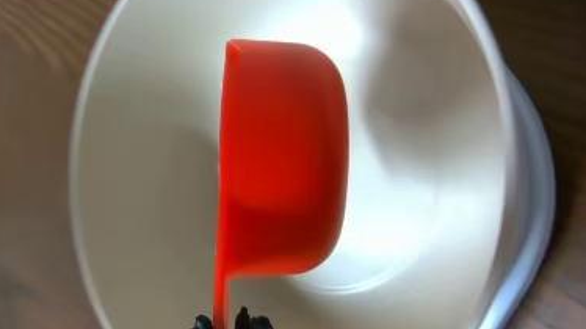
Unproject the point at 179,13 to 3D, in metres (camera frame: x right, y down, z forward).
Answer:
(-0.045, -0.060, 0.198)

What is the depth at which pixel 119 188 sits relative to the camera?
214 millimetres

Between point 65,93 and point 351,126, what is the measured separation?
0.287 m

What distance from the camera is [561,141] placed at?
0.659 feet

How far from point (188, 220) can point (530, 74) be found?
151 mm

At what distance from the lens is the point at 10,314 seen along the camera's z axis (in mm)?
439

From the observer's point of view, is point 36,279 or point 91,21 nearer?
point 91,21

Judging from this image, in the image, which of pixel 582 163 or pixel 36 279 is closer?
pixel 582 163

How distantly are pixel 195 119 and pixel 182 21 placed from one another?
0.159 feet

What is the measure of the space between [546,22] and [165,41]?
0.475 ft

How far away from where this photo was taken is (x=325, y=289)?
204mm

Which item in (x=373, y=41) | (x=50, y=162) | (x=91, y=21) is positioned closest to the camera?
(x=373, y=41)

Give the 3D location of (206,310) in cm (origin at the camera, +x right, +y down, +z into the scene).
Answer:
(-3.7, 6.2, 21.0)

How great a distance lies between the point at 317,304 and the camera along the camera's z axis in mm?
204

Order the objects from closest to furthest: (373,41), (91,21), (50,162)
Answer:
(373,41) → (91,21) → (50,162)

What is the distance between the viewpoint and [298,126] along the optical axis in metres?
0.108

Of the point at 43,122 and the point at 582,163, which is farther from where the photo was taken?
the point at 43,122

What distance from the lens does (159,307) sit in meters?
0.201

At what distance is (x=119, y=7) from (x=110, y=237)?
9.4 cm

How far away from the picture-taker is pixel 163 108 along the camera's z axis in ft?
0.731

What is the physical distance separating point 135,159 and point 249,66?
4.96 inches

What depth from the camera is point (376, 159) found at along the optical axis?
0.195 meters

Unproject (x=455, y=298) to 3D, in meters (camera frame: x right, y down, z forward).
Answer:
(0.047, 0.040, 0.157)
